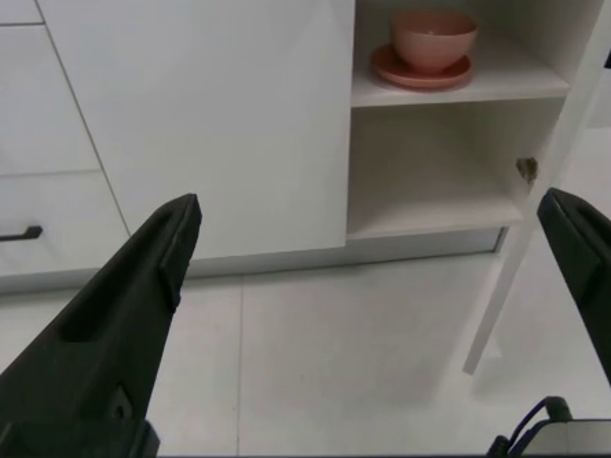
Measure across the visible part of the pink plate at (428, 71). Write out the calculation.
Physical size ≈ 16.0 cm
Endpoints: (370, 62), (467, 78)
Size in the image = √((467 - 370)² + (78 - 62)²) = 98 px
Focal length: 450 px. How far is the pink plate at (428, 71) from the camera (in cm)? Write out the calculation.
Distance from the camera = focal length · physical size / size in the image = 450 · 16.0 / 98 = 73.5 cm
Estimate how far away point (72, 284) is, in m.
0.872
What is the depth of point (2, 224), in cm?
73.0
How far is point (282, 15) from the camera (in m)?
0.573
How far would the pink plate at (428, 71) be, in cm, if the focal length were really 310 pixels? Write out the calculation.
Distance from the camera = focal length · physical size / size in the image = 310 · 16.0 / 98 = 50.6 cm
